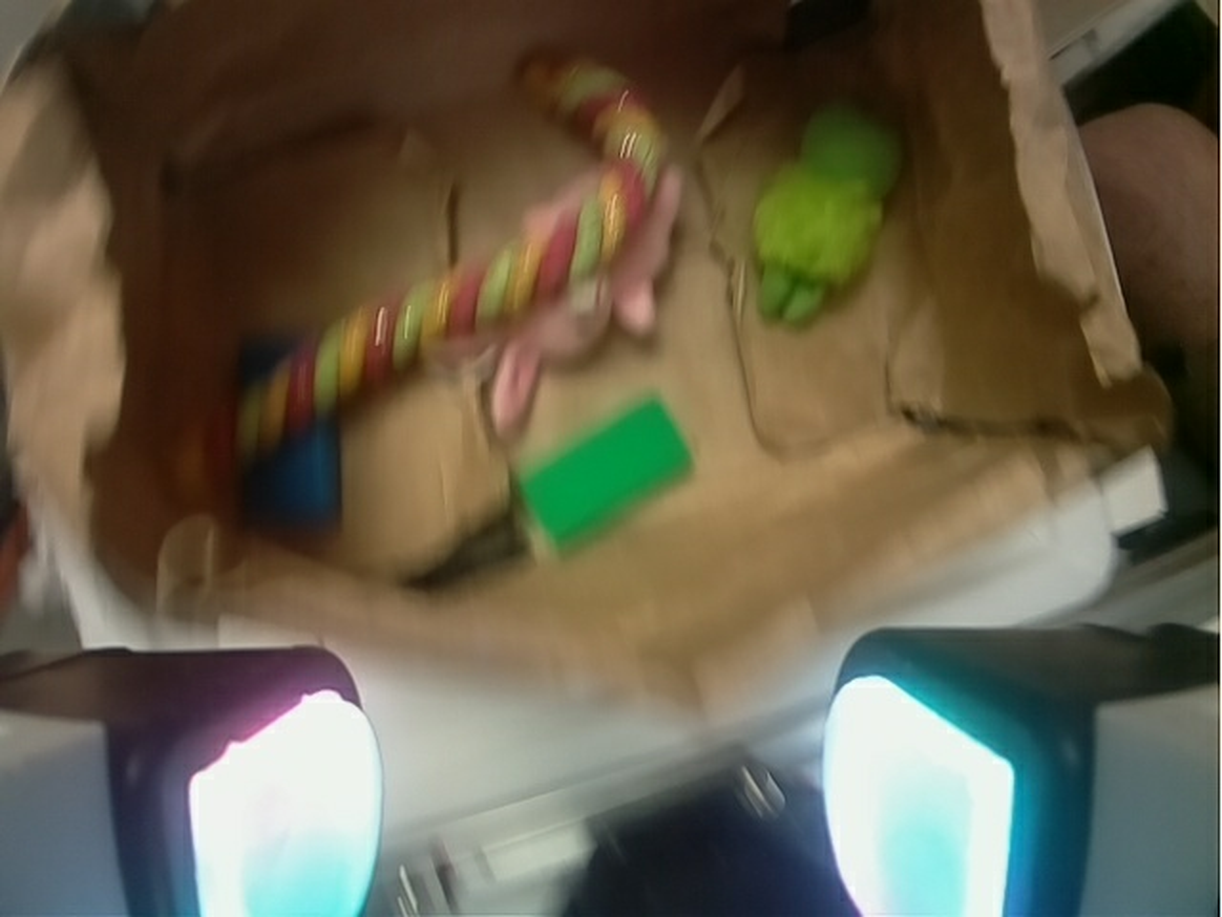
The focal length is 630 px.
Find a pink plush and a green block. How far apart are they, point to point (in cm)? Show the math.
Pink plush: pixel (566, 329), depth: about 21.8 cm
Green block: pixel (631, 457), depth: about 23.5 cm
Offset across the image: about 5.0 cm
Depth offset = 23.5 - 21.8 = 1.7 cm
Straight-line distance = sqrt(offset across the image^2 + depth offset^2) = sqrt(5.0^2 + 1.7^2) = 5.3 cm
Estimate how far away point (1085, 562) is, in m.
0.249
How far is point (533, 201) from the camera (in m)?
0.238
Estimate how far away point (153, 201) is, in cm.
20.4
